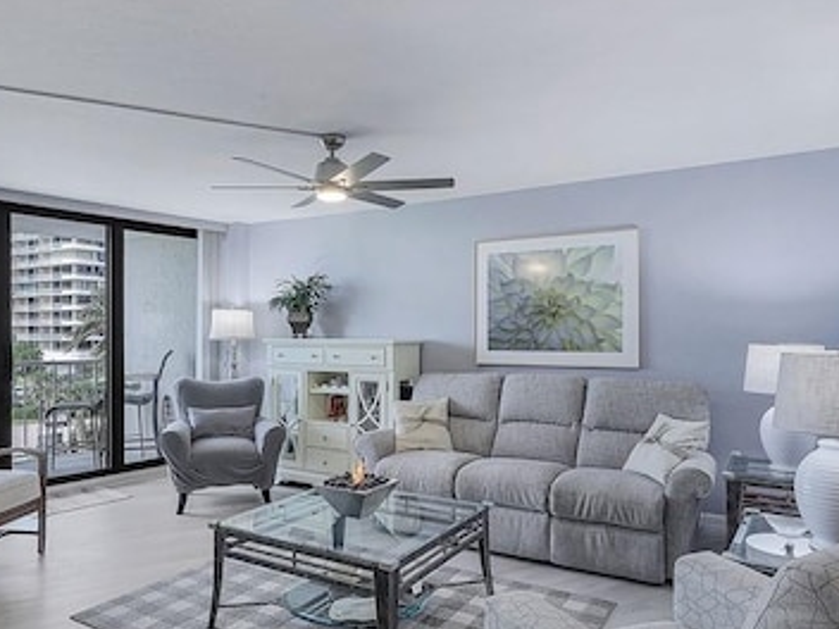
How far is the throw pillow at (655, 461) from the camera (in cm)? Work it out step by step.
Edge pixels: (632, 448), (675, 469)
Physical span ≈ 26.1 cm
Apparent span = √((675 - 632)² + (469 - 448)²) = 48 px
Focal length ≈ 680 px
Distance from the camera = focal length × physical span / apparent span = 680 × 26.1 / 48 = 369.8 cm
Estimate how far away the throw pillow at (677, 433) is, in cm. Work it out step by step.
Edge pixels: (645, 432), (710, 441)
Physical span ≈ 36.4 cm
Apparent span = √((710 - 645)² + (441 - 432)²) = 66 px
Distance from the camera = focal length × physical span / apparent span = 680 × 36.4 / 66 = 375.0 cm
